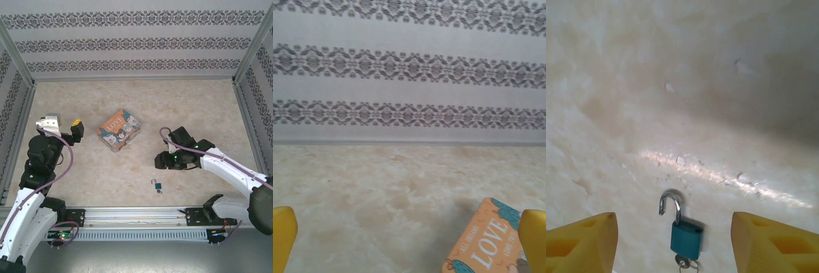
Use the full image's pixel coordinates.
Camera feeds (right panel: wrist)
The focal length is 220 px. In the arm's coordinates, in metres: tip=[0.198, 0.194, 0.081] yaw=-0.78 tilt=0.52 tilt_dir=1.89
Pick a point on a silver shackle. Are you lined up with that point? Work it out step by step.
Silver shackle: at (670, 202)
Spot straight below the gripper: (720, 168)
Offset right in the image ≈ -0.040 m
Offset up in the image ≈ -0.036 m
Image right, in the arm's axes = (cos(yaw), sin(yaw)) = (cos(-0.78), sin(-0.78)) = (0.711, -0.703)
Image up, in the arm's axes = (-sin(yaw), cos(yaw)) = (0.703, 0.711)
Move = offset right * image right + offset up * image up = -0.040 * (0.711, -0.703) + (-0.036) * (0.703, 0.711) = (-0.054, 0.003) m
Goal = tip + move = (0.198, 0.194) + (-0.054, 0.003) = (0.144, 0.197) m
Length of the move = sqrt((-0.054)^2 + 0.003^2) = 0.054 m
Lined up (within 0.02 m)? 0.054 >= 0.02, so no
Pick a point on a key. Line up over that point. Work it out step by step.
Key: at (683, 263)
Spot straight below the gripper: (720, 168)
Offset right in the image ≈ -0.027 m
Offset up in the image ≈ -0.088 m
Image right, in the arm's axes = (cos(yaw), sin(yaw)) = (cos(-0.78), sin(-0.78)) = (0.711, -0.703)
Image up, in the arm's axes = (-sin(yaw), cos(yaw)) = (0.703, 0.711)
Move = offset right * image right + offset up * image up = -0.027 * (0.711, -0.703) + (-0.088) * (0.703, 0.711) = (-0.081, -0.044) m
Goal = tip + move = (0.198, 0.194) + (-0.081, -0.044) = (0.117, 0.150) m
Length of the move = sqrt((-0.081)^2 + (-0.044)^2) = 0.092 m
Lined up before the move (within 0.02 m)? 0.092 >= 0.02, so no
